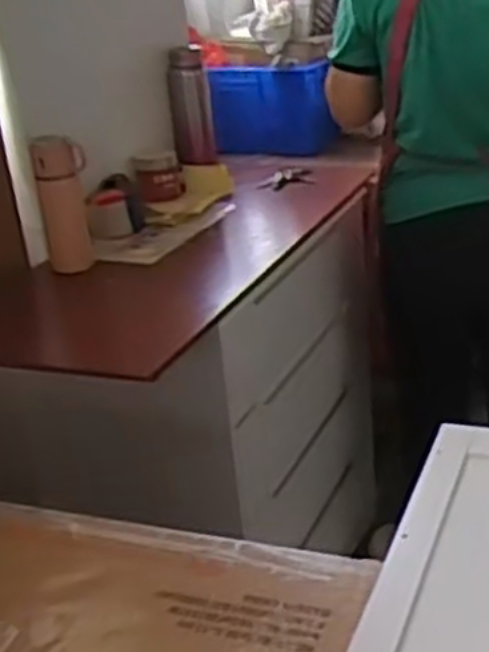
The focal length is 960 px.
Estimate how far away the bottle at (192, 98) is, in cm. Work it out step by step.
Endpoints: (183, 45), (197, 164)
True span ≈ 23.2 cm
Span in the image = √((197 - 183)² + (164 - 45)²) = 120 px
Distance = focal length · true span / span in the image = 960 · 23.2 / 120 = 185.6 cm
